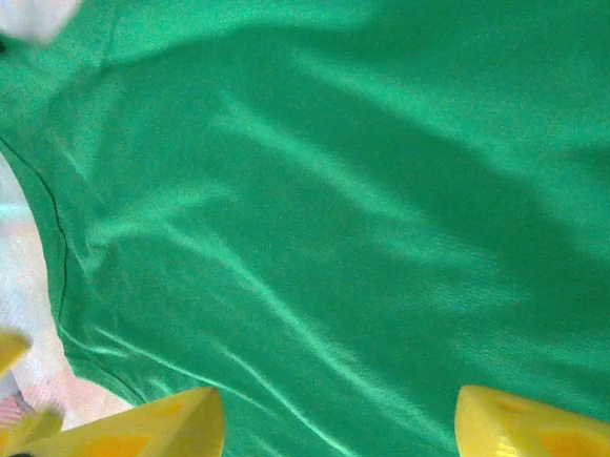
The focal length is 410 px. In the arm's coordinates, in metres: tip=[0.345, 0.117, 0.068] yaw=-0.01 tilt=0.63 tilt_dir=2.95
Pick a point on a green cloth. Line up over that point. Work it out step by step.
Green cloth: pixel (368, 210)
Going straight down, the gripper lands at: (435, 312)
Offset right in the picture ≈ -0.026 m
Offset up in the picture ≈ 0.031 m
Picture right, in the arm's axes = (cos(yaw), sin(yaw)) = (cos(-0.01), sin(-0.01)) = (1.000, -0.010)
Picture up, in the arm's axes = (-sin(yaw), cos(yaw)) = (0.010, 1.000)
Move = offset right · picture right + offset up · picture up = -0.026 · (1.000, -0.010) + 0.031 · (0.010, 1.000) = (-0.026, 0.031) m
Goal = tip + move = (0.345, 0.117) + (-0.026, 0.031) = (0.319, 0.148) m
Distance to move = √((-0.026)² + 0.031²) = 0.040 m
Lined up already (within 0.02 m)? 0.040 ≥ 0.02, so no
